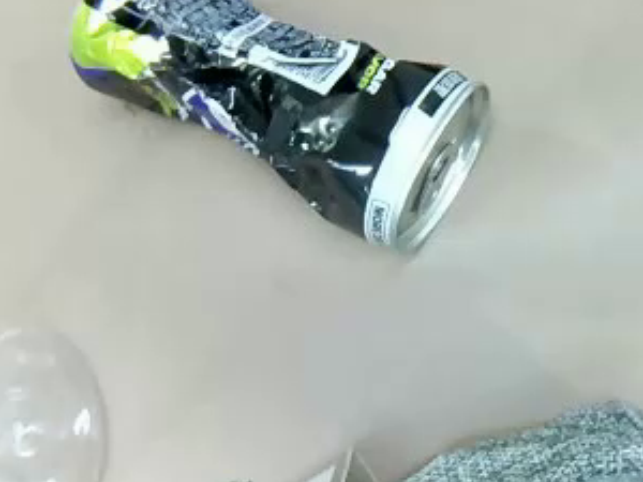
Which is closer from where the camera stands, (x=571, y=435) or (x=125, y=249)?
(x=571, y=435)

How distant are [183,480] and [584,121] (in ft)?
0.60

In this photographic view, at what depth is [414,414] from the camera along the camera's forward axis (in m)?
0.24

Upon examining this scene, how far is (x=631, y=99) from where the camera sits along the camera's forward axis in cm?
23.3

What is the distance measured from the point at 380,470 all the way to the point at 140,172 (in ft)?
0.45

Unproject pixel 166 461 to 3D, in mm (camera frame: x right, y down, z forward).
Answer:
(-56, 77, 265)

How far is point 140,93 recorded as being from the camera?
0.25 m

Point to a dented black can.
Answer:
[279, 97]

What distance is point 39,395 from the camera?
0.935 feet

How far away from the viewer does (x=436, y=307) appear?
24.3cm

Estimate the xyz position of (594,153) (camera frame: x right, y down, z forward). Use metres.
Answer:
(0.085, -0.028, 0.234)

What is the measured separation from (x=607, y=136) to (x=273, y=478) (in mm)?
157

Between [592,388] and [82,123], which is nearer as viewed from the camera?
[592,388]

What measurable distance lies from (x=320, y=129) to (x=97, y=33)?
85 mm

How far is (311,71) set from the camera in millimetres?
211

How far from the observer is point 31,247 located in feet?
0.97

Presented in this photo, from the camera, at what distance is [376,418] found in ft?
0.80

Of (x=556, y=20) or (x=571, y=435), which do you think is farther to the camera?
(x=556, y=20)
